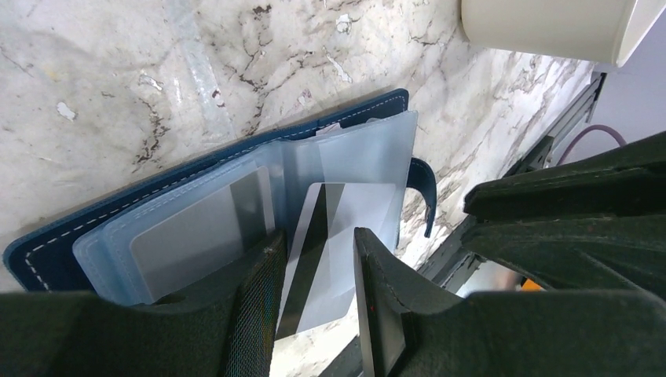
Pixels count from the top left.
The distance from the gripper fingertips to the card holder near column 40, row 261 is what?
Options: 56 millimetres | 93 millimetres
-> 93 millimetres
